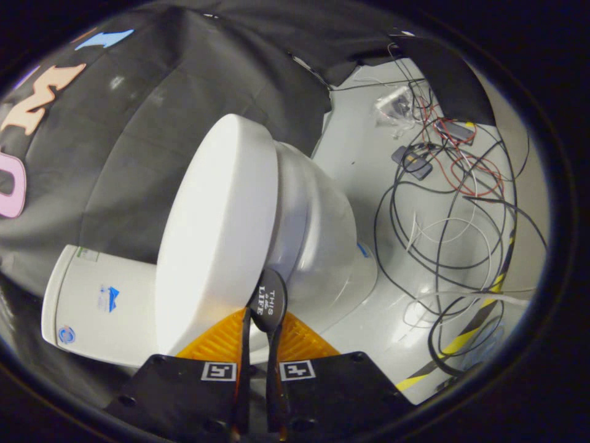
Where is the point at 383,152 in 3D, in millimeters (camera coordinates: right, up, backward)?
(276, 239, -541)

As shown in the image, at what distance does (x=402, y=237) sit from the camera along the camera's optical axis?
1.407 ft

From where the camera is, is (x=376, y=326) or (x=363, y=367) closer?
(x=363, y=367)

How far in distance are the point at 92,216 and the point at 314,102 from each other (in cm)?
100.3

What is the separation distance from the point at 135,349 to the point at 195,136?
2.298 ft

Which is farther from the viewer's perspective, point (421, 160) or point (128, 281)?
point (421, 160)

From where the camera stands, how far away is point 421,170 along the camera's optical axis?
0.419 m

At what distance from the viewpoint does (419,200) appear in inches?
16.66

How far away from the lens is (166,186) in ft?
1.804

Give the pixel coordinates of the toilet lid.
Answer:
(219, 227)

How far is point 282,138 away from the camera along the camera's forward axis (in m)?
0.705

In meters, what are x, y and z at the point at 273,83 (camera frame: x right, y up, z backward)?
(-0.053, 0.627, -0.614)

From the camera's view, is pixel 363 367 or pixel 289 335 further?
pixel 289 335

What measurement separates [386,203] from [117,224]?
32.39 inches

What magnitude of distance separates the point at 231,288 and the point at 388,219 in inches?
18.04

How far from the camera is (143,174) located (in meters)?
0.487

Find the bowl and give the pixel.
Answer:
(320, 227)

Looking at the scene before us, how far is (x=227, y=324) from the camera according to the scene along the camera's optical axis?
0.100 metres

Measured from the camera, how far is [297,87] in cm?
68.1
